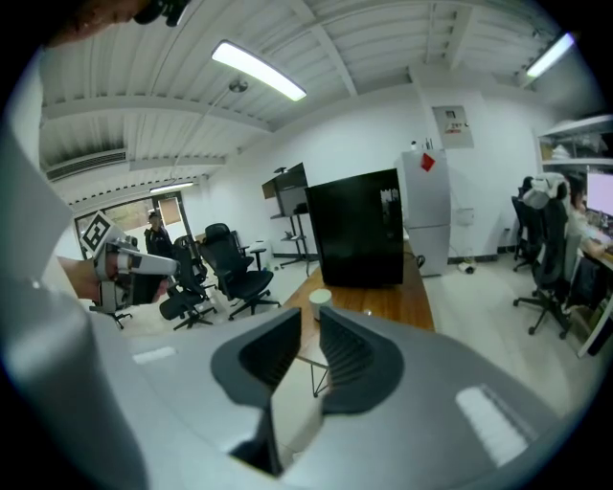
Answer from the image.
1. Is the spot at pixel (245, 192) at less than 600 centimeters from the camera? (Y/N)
Y.
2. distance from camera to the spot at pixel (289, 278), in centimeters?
230.3 centimeters.
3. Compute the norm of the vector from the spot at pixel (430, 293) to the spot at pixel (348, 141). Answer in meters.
2.285 meters.
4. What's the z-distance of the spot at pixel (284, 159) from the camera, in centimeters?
249.4 centimeters.
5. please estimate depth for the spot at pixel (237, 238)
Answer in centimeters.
398.2 centimeters.
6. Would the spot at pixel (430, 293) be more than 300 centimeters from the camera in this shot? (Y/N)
N.
